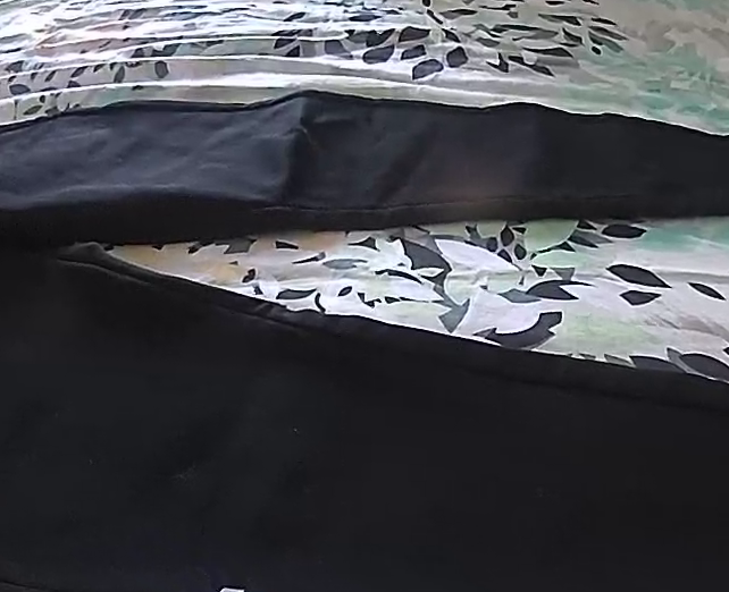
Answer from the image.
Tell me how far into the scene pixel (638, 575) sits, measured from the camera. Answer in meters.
0.257
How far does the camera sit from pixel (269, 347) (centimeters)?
36.3
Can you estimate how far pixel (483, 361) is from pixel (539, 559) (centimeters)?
11.4
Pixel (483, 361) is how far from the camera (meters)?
0.352
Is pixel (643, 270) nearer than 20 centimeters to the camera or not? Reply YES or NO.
NO
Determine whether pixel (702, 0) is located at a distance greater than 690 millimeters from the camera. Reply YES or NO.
YES
